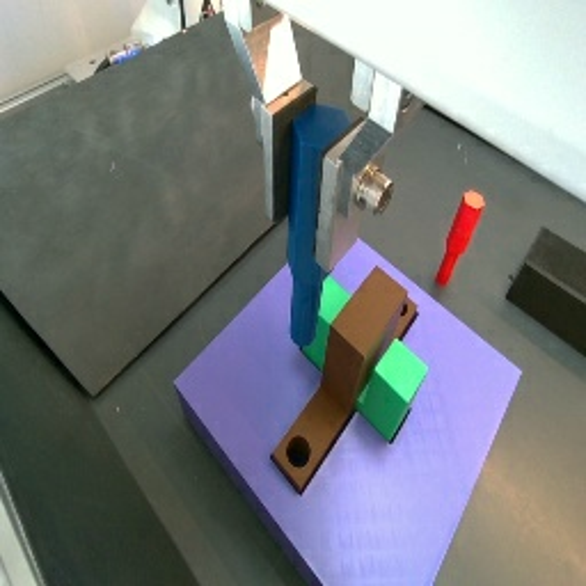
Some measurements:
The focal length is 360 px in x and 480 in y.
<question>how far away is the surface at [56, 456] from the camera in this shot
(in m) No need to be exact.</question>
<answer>around 0.24 m</answer>
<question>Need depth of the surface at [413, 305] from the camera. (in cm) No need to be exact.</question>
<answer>around 35 cm</answer>
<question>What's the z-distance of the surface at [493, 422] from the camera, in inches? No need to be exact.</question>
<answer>around 12 in</answer>
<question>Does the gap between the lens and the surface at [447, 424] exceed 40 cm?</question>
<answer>no</answer>
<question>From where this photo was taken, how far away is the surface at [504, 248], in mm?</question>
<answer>around 490 mm</answer>
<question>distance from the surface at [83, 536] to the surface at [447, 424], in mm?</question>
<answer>around 277 mm</answer>
